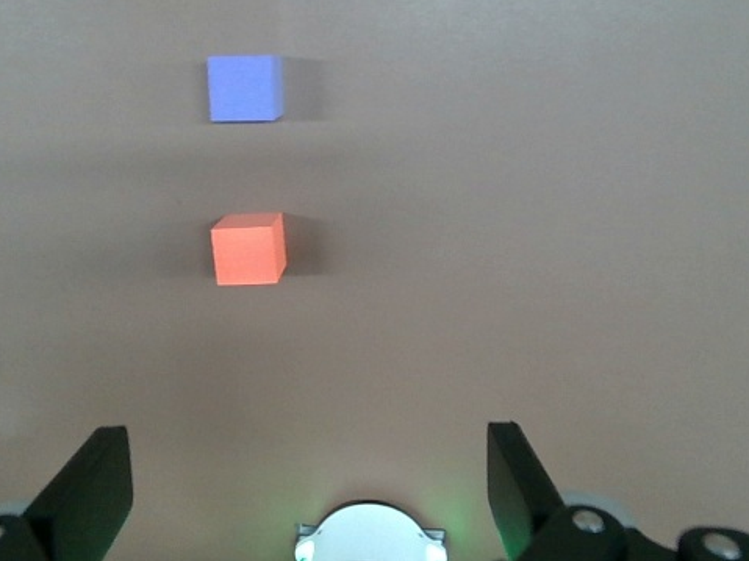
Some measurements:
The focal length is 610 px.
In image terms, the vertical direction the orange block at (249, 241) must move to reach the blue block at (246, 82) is up.
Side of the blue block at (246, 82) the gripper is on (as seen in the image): right
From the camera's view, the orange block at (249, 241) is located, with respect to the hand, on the left.
